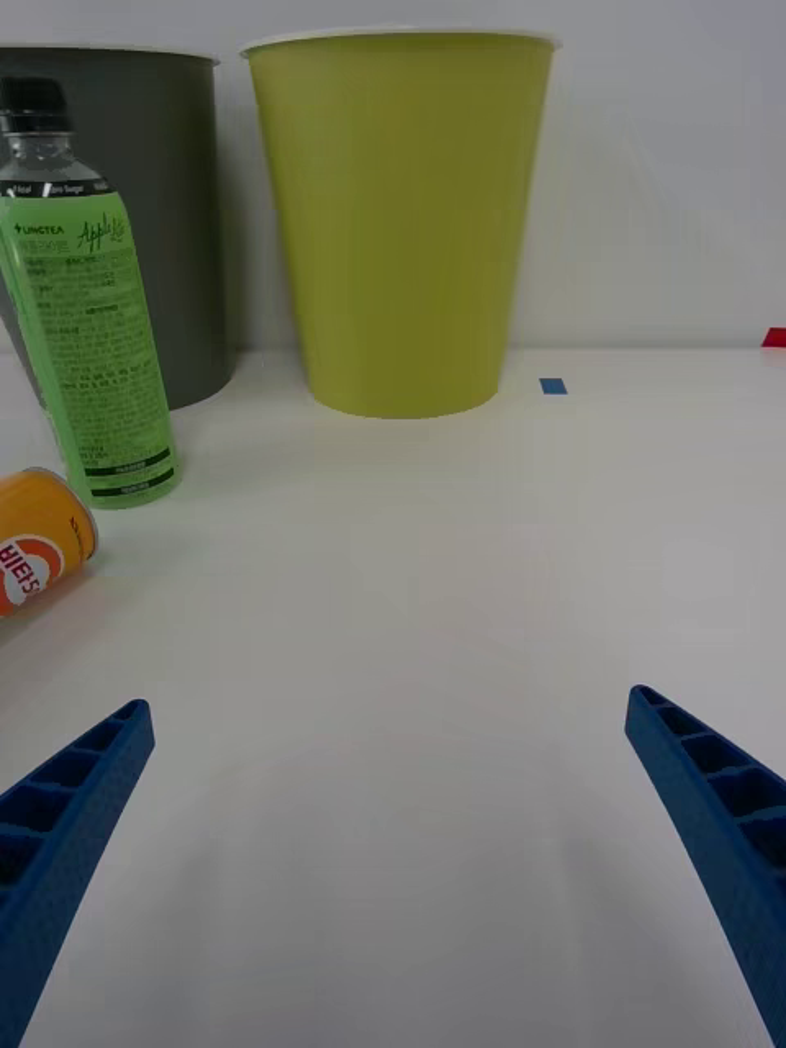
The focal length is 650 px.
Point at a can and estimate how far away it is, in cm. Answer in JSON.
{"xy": [41, 529], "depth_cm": 27.9}
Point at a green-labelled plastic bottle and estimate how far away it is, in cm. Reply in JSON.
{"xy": [69, 264], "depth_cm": 29.5}
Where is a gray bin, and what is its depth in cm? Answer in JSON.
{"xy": [154, 128], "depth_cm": 40.0}
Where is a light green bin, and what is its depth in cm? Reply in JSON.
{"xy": [402, 194], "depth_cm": 38.9}
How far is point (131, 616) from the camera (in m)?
0.290
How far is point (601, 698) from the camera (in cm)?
24.5
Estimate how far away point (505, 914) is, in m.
0.178
